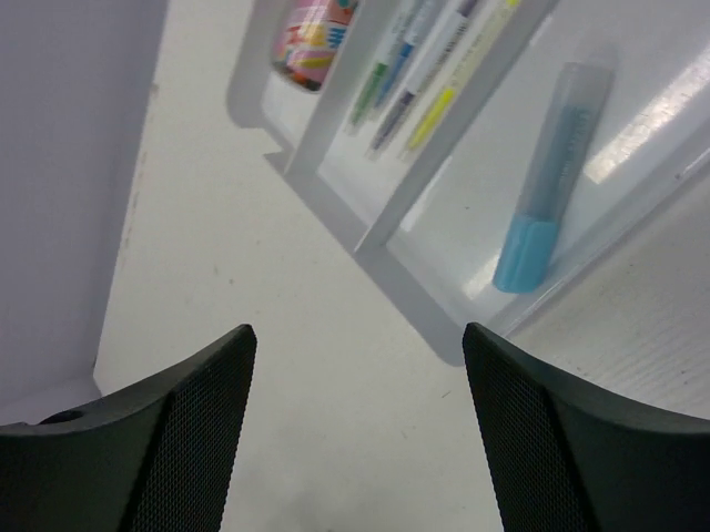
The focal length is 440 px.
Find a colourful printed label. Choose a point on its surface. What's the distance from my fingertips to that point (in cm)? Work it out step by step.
Where the fingertips would meet: at (359, 325), depth ≈ 14.9 cm
Colourful printed label: at (311, 39), depth ≈ 25.5 cm
Ahead = object depth − fingertip depth = 25.5 − 14.9 = 10.6 cm
Right of the fingertips ≈ -3.0 cm
Down from the fingertips ≈ -15.5 cm
Straight-line distance = √(ahead² + right² + down²) = √(10.6² + (-3.0)² + (-15.5)²) = 19.0 cm
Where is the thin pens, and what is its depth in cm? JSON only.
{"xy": [427, 67], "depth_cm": 25.5}
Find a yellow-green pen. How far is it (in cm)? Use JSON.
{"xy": [444, 94], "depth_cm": 25.3}
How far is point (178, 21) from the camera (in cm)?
39.9
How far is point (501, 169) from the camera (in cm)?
24.4
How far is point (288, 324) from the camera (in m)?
0.407
